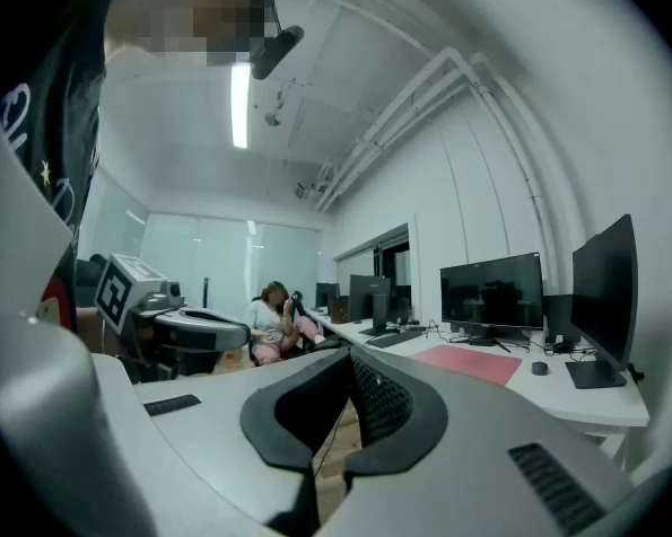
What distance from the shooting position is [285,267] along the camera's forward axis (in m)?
3.177

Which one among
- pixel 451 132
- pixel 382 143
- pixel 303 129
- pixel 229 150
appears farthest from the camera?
pixel 229 150

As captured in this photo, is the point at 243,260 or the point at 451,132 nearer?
the point at 451,132

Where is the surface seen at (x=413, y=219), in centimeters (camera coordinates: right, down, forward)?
(76.2, -48.5, 153.7)

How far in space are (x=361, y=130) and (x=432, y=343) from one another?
3.080m

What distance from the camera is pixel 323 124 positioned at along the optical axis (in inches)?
88.41

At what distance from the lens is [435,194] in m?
1.314

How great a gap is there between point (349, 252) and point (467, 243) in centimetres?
205.4

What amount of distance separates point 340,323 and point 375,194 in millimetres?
1757

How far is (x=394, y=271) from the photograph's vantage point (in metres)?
2.121

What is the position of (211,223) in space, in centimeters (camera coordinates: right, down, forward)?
(-225.0, -78.7, 268.7)

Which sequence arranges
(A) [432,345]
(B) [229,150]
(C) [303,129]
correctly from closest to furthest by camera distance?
(A) [432,345], (C) [303,129], (B) [229,150]

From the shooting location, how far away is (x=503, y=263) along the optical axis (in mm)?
639

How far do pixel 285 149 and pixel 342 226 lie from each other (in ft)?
6.128

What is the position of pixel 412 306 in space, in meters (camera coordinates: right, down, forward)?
(0.711, 0.357, 1.478)

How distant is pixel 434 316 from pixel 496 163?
1288 mm

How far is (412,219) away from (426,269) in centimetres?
52.2

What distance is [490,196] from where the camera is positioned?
33.60 inches

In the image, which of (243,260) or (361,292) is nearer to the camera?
(361,292)

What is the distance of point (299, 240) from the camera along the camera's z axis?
3.345 meters

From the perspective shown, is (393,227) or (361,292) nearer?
(361,292)

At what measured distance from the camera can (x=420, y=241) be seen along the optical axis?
1.473m

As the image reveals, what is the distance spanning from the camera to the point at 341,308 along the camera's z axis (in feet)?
5.532
